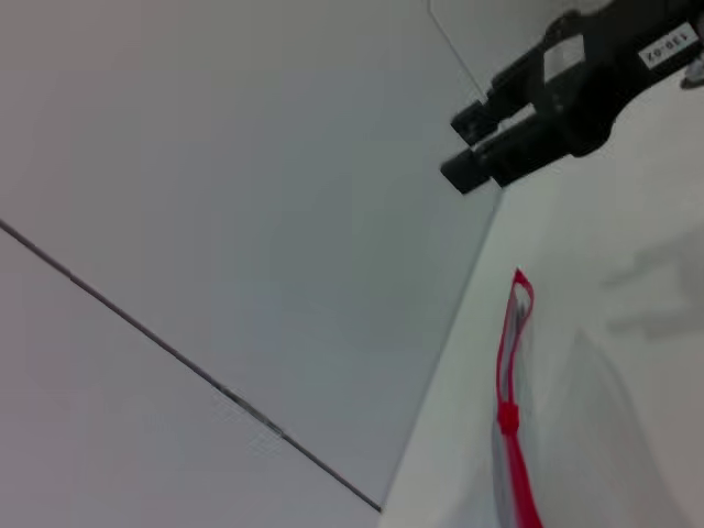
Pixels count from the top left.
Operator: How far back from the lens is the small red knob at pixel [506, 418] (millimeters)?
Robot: The depth is 464 millimeters.
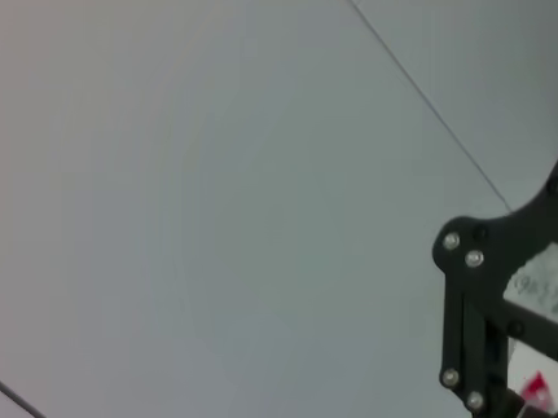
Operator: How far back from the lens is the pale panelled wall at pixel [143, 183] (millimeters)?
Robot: The depth is 461 millimeters.
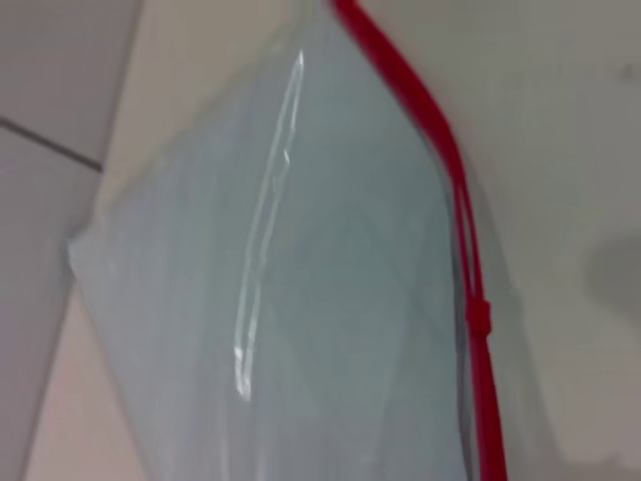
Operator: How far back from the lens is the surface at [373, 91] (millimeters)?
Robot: The depth is 295 millimeters.
